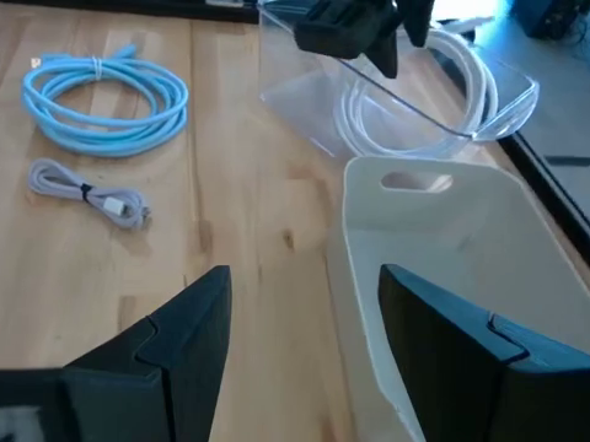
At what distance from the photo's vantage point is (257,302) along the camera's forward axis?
0.939ft

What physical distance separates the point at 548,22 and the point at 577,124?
0.971 meters

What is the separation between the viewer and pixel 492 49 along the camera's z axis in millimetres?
2706

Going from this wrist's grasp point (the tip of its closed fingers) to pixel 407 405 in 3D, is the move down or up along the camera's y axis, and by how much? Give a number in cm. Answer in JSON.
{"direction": "down", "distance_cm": 10.0}

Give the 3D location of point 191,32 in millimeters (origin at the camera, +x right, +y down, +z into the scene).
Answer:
(-134, -242, 505)

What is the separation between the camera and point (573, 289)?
0.841ft

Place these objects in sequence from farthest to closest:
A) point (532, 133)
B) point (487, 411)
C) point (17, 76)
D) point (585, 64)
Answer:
1. point (585, 64)
2. point (532, 133)
3. point (17, 76)
4. point (487, 411)

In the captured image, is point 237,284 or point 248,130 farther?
point 248,130

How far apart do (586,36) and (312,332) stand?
359.3cm

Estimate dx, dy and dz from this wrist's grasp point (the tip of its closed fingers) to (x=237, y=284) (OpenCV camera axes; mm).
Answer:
(-47, 28, 183)

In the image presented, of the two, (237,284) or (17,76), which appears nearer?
(237,284)

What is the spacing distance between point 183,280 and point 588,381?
263mm

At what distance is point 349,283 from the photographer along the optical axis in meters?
0.254

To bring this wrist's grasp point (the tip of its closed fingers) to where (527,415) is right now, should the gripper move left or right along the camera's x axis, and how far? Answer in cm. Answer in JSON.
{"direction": "right", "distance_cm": 2.8}

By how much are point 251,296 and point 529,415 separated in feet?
0.786

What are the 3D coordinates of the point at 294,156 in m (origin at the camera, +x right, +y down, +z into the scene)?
(-0.001, -0.063, 0.392)

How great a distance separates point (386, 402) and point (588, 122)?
274.6 cm

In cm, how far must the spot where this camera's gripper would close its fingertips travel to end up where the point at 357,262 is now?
21.9

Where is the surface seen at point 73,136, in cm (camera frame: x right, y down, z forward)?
(-18.7, -7.1, 32.7)

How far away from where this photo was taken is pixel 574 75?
2.682 m

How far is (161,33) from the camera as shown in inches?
19.29

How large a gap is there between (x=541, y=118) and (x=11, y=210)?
101.35 inches

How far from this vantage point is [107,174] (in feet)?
1.087

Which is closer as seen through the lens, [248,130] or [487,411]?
[487,411]

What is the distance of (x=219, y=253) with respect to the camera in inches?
12.02

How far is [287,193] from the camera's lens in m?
0.359

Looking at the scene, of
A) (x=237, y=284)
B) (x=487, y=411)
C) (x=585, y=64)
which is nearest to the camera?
(x=487, y=411)
